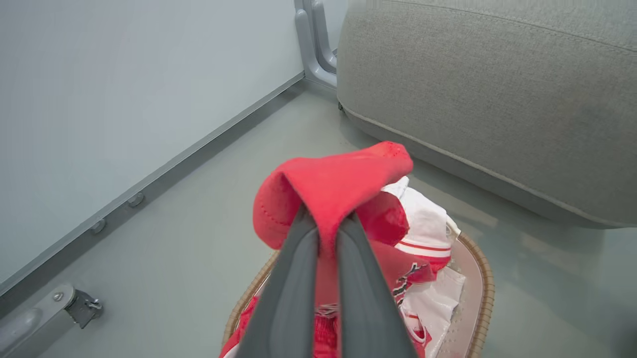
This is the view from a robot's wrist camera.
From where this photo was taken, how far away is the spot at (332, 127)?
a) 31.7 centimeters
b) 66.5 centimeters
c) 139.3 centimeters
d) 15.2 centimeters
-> b) 66.5 centimeters
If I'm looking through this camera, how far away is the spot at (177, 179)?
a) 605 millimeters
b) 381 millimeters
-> a) 605 millimeters
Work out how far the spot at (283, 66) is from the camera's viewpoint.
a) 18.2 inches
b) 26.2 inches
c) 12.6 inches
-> b) 26.2 inches
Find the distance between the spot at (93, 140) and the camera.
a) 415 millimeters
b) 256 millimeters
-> a) 415 millimeters
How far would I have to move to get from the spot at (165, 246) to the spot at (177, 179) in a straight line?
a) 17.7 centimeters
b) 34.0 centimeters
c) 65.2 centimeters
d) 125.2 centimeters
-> a) 17.7 centimeters
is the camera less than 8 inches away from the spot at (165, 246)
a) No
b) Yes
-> a) No
